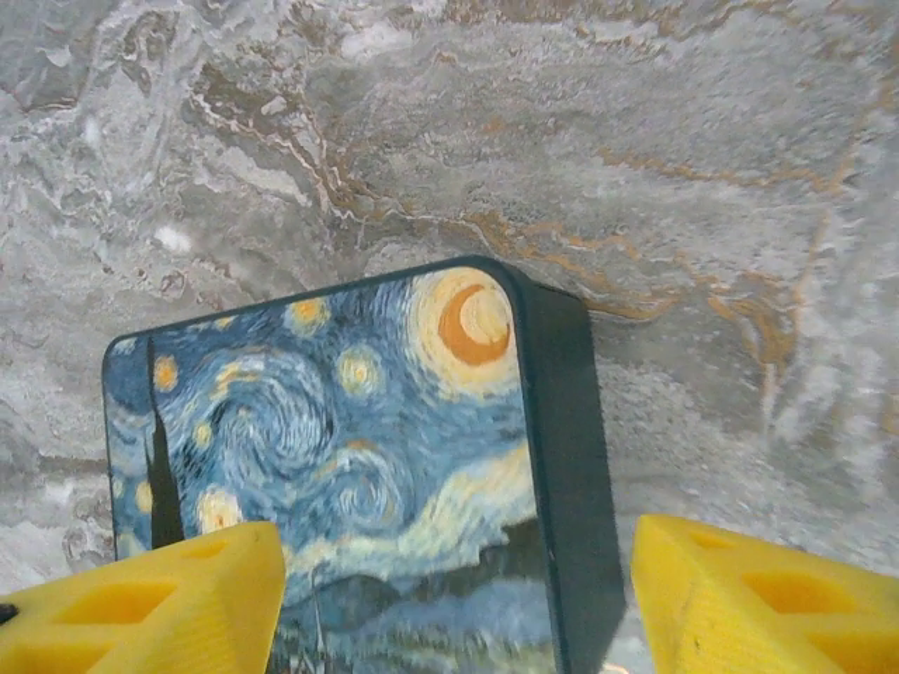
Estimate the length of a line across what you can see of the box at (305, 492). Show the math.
Real size ~ 18.2 cm
Endpoints: (113, 517), (605, 455)
Size in pixels = sqrt((605 - 113)**2 + (517 - 455)**2) = 496 px
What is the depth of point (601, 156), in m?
0.195
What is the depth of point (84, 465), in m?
0.345
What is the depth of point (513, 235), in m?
0.211
